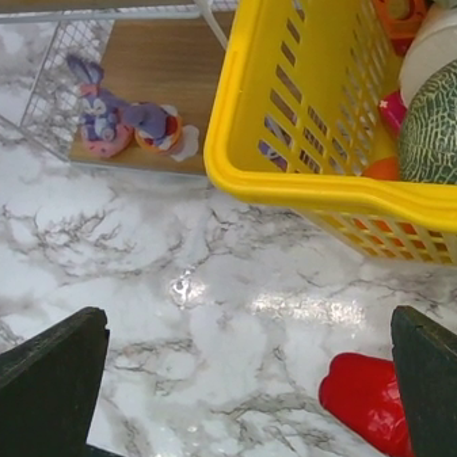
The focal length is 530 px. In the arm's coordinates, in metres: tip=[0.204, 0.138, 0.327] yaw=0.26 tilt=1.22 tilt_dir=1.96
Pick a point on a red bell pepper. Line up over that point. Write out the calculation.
Red bell pepper: pixel (360, 392)
Where the gripper would land: (378, 386)
Gap right in the picture ≈ -0.014 m
Gap up in the picture ≈ -0.002 m
Picture right, in the arm's axes = (cos(yaw), sin(yaw)) = (cos(0.26), sin(0.26)) = (0.966, 0.257)
Picture up, in the arm's axes = (-sin(yaw), cos(yaw)) = (-0.257, 0.966)
Move = gap right × picture right + gap up × picture up = -0.014 × (0.966, 0.257) + (-0.002) × (-0.257, 0.966) = (-0.013, -0.006) m
Target = tip + move = (0.204, 0.138) + (-0.013, -0.006) = (0.191, 0.132) m
Distance to move = √((-0.013)² + (-0.006)²) = 0.014 m
Lined up before the move (within 0.02 m)? 0.014 < 0.02, so yes
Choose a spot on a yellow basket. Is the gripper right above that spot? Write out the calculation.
Yellow basket: pixel (311, 67)
Where the gripper would land: (378, 386)
Gap right in the picture ≈ -0.012 m
Gap up in the picture ≈ 0.189 m
Picture right, in the arm's axes = (cos(yaw), sin(yaw)) = (cos(0.26), sin(0.26)) = (0.966, 0.257)
Picture up, in the arm's axes = (-sin(yaw), cos(yaw)) = (-0.257, 0.966)
Move = gap right × picture right + gap up × picture up = -0.012 × (0.966, 0.257) + 0.189 × (-0.257, 0.966) = (-0.060, 0.179) m
Target = tip + move = (0.204, 0.138) + (-0.060, 0.179) = (0.144, 0.317) m
Distance to move = √((-0.060)² + 0.179²) = 0.189 m
Lined up (within 0.02 m)? 0.189 ≥ 0.02, so no
